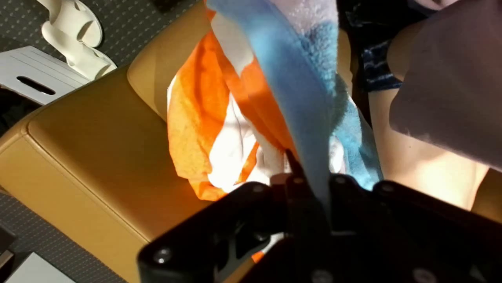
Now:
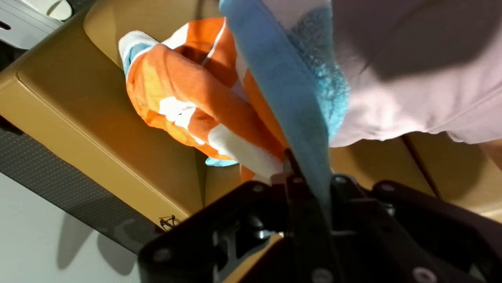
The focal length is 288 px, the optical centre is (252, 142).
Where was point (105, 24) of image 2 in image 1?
[152, 69]
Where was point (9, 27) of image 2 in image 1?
[54, 92]
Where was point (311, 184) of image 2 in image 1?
on the gripper
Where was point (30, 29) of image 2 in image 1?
hidden
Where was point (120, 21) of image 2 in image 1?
[170, 62]
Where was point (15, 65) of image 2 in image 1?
[29, 116]
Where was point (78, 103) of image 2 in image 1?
[109, 165]
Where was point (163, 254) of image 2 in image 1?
on the gripper
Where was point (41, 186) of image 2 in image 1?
[75, 268]
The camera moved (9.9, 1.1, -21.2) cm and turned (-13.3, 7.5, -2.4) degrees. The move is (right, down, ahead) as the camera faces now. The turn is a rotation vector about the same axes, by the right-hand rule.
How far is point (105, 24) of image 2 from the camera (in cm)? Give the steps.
In image 1: (152, 69)
Lens distortion: small
Without the rotation = (152, 69) rotated by (13.3, -7.5, 2.4) degrees = (100, -21)
Shift in y = -21 - 24 = -45 px
Pixels from centre = -21 - 142 = -163 px
Depth = (focal length * move down - pixels from centre * move ahead) / shift = (288 * 1.1 - (-163) * (-21.2)) / (-45) = (316.8 - 3455.6) / (-45) = -3138.8 / (-45) = 69.8 cm
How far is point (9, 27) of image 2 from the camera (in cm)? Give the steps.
In image 1: (54, 92)
Lens distortion: small
Without the rotation = (54, 92) rotated by (13.3, -7.5, 2.4) degrees = (-23, -3)
Shift in x = -23 - 9 = -32 px
Pixels from centre = -23 - 252 = -275 px
Depth = (focal length * move right - pixels from centre * move ahead) / shift = (288 * 9.9 - (-275) * (-21.2)) / (-32) = (2851.2 - 5830) / (-32) = -2978.8 / (-32) = 93.1 cm
